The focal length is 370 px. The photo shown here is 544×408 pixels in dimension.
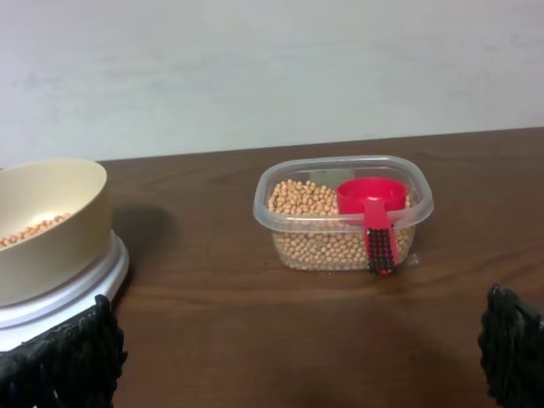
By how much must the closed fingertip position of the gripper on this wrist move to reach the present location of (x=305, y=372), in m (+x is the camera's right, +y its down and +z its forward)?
(0.019, 0.087, 0.170)

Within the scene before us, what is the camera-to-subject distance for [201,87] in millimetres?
574

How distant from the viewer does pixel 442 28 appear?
19.97 inches

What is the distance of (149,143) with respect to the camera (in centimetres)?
62.8

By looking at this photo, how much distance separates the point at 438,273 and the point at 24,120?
0.657m

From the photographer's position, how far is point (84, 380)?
0.085m

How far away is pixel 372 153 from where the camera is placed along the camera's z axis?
1.822 feet

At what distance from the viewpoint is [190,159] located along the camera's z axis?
2.041ft

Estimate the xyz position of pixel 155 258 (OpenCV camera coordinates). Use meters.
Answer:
(-0.124, 0.059, 0.403)

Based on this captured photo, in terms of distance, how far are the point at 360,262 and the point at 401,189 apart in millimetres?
79

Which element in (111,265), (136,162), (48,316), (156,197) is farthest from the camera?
(136,162)

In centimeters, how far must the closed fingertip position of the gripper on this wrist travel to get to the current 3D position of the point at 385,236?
17.7

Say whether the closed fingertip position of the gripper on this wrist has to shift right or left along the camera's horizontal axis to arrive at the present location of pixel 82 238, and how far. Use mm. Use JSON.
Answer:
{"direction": "left", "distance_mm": 159}

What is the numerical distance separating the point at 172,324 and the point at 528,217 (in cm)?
37.6

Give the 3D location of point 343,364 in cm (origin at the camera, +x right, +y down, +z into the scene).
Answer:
(5.3, 11.7, 26.6)

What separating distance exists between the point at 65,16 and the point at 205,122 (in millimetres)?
239

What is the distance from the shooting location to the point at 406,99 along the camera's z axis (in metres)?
0.563

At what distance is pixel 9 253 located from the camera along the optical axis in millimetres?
263

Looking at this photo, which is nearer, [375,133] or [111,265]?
[111,265]

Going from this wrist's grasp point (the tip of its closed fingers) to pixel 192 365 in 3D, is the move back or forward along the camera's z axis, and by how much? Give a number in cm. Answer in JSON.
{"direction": "forward", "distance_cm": 18.9}

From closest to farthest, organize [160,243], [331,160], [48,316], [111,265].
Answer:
1. [48,316]
2. [111,265]
3. [331,160]
4. [160,243]

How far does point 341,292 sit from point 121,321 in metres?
0.196

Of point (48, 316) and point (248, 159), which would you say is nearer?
point (48, 316)

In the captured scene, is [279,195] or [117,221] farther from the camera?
[117,221]

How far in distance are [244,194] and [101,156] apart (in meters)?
0.304

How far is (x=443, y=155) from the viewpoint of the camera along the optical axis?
523mm

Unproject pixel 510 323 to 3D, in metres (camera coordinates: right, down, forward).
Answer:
(0.052, 0.026, 0.076)
